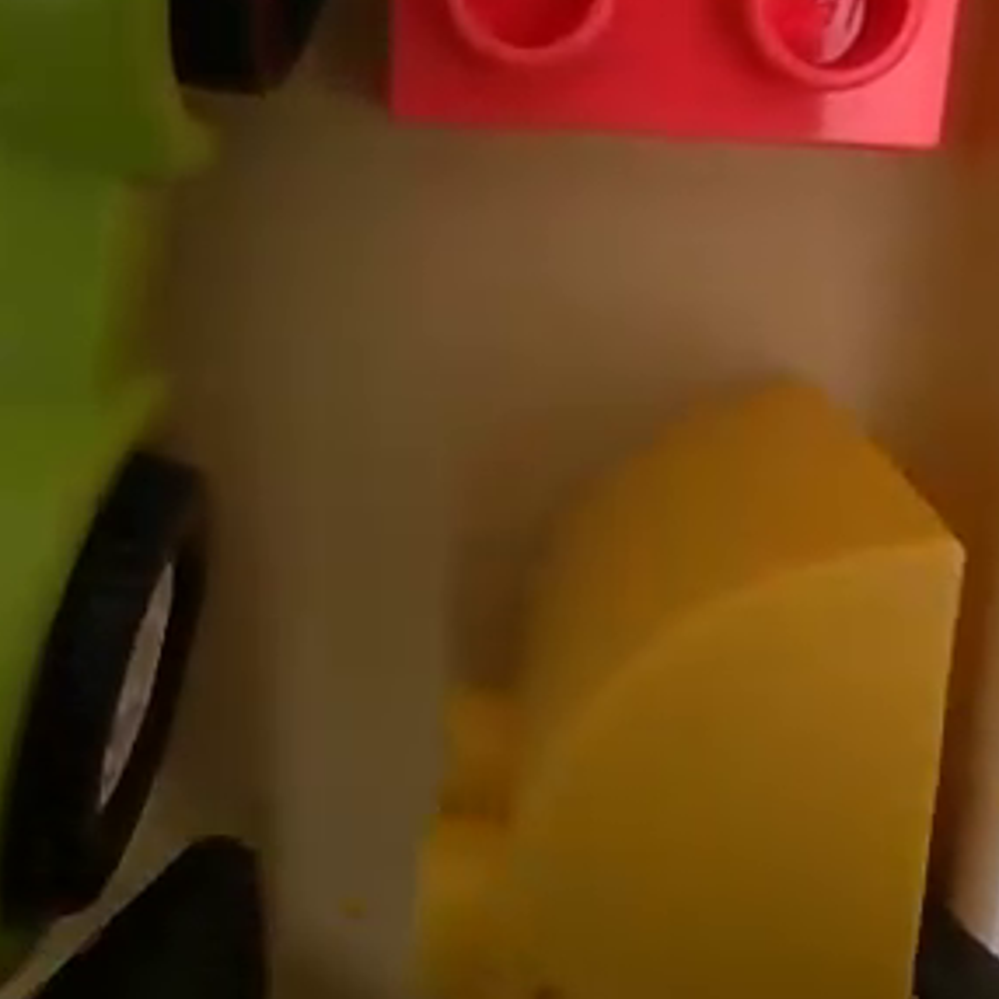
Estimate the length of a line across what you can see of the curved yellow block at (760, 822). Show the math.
Physical size ≈ 1.9 cm
Endpoints: (515, 794), (928, 842)
Size in pixels = √((928 - 515)² + (842 - 794)²) = 416 px
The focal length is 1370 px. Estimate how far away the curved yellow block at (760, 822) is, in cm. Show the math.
Distance from the camera = focal length × physical size / size in pixels = 1370 × 1.9 / 416 = 6.3 cm
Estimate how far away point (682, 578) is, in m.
0.065
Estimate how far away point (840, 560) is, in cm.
6.1
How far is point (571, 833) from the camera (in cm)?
6.4
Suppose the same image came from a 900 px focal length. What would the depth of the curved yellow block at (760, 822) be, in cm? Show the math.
Distance from the camera = focal length × physical size / size in pixels = 900 × 1.9 / 416 = 4.1 cm
